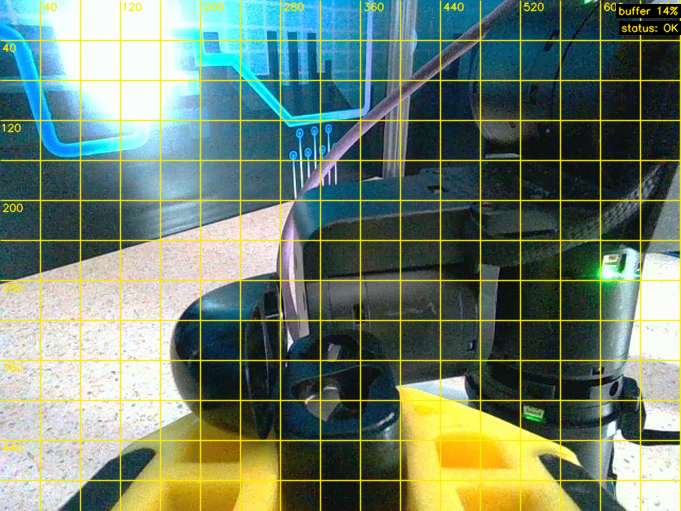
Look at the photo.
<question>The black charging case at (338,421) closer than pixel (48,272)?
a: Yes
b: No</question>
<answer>a: Yes</answer>
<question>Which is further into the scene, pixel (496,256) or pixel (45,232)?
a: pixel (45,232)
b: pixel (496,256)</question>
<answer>a: pixel (45,232)</answer>
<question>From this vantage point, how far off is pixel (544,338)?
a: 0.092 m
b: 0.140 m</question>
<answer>b: 0.140 m</answer>
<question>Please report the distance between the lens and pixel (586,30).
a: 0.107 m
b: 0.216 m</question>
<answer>a: 0.107 m</answer>
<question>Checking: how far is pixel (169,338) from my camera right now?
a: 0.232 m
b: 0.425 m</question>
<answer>b: 0.425 m</answer>
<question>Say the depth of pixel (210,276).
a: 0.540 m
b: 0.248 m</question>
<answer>a: 0.540 m</answer>
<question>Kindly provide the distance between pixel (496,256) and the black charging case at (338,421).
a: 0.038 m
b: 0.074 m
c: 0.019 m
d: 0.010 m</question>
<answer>b: 0.074 m</answer>
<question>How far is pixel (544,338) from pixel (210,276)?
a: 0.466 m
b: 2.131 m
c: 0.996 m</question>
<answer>a: 0.466 m</answer>
